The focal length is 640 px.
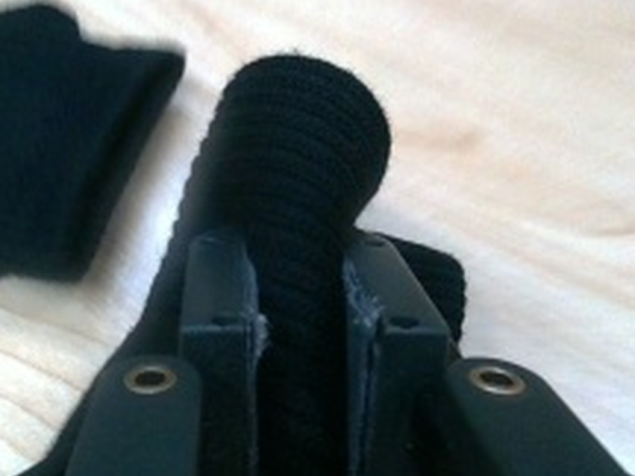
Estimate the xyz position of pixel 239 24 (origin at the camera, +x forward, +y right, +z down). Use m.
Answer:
(0.192, -0.024, -0.064)

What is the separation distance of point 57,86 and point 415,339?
0.388 feet

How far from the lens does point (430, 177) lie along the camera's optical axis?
0.165m

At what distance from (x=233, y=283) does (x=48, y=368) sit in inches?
2.86

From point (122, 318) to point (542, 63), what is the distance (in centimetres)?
13.6

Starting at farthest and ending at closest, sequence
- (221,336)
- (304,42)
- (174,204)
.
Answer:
(304,42) → (174,204) → (221,336)

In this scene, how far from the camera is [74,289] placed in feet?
0.461

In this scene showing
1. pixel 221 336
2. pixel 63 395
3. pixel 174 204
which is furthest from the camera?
pixel 174 204

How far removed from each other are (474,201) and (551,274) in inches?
0.96

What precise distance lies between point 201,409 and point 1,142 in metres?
0.104

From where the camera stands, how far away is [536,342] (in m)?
0.143

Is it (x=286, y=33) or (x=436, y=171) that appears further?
(x=286, y=33)

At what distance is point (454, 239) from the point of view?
6.14 inches

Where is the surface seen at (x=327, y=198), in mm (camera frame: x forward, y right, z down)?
(95, 1, -6)

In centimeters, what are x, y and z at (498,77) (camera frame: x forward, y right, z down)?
(18.7, 4.9, -4.4)

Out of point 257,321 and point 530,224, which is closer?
point 257,321

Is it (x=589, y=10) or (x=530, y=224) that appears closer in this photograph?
(x=530, y=224)

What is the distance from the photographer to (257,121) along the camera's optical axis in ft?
0.321

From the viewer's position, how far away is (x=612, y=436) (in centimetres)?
13.4

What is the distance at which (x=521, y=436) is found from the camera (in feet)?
0.211

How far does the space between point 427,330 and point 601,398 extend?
8.1cm

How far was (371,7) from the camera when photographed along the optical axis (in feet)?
0.657

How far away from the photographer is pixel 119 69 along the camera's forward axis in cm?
15.6
